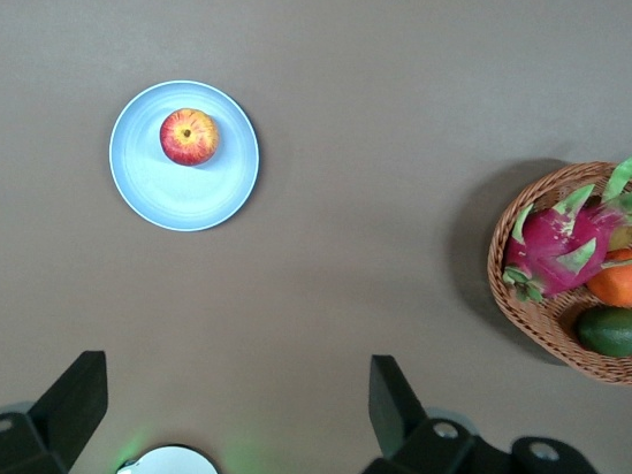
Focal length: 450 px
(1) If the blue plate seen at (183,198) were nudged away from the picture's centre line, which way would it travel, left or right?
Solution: Left.
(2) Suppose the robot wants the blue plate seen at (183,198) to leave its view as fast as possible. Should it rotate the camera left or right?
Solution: Right.
